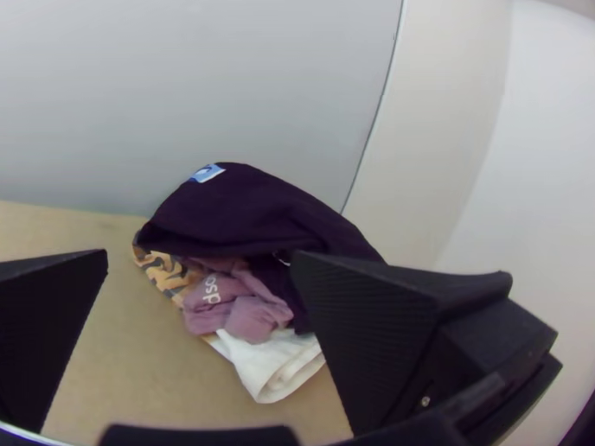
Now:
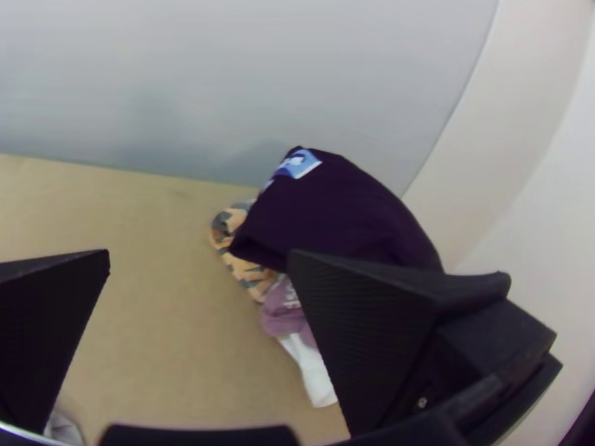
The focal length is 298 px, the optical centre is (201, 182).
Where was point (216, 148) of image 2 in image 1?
[141, 186]
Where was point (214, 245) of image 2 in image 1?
[138, 264]
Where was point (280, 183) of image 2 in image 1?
[186, 188]
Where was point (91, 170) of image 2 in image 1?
[26, 208]
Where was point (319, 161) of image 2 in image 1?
[223, 169]
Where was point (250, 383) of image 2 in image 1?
[183, 387]
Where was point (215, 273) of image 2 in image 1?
[141, 288]
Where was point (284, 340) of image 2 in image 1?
[210, 337]
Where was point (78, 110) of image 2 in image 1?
[16, 153]
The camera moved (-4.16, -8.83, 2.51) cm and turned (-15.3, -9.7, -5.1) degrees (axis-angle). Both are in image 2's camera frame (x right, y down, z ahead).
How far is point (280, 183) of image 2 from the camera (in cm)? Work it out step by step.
Same point in image 1: (186, 188)
Lens distortion: small
Without the rotation = (186, 188) rotated by (15.3, 9.7, 5.1) degrees = (240, 107)
Parallax in y = 107 - 183 = -76 px
Pixels from centre = 107 - 182 = -75 px
Depth = (focal length · move down - pixels from centre · move ahead) / parallax = (298 · (-8.83) - (-75) · 2.51) / (-76) = (-2631.34 - (-188.25)) / (-76) = -2443.09 / (-76) = 32.1 cm
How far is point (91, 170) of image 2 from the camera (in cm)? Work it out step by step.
Same point in image 1: (26, 208)
Lens distortion: too large to triangulate
Depth by eye ≈ 47.5 cm
